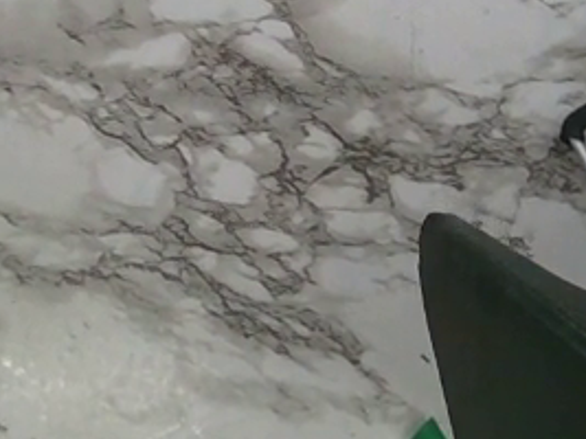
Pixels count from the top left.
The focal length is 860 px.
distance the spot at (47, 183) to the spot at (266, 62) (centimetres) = 11.7
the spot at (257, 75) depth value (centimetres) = 40.1
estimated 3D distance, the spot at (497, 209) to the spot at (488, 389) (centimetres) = 28.6
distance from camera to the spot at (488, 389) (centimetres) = 12.3
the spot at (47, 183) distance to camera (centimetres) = 37.0
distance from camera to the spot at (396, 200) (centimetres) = 39.4
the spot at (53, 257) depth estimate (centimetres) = 36.2
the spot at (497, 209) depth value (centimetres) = 40.0
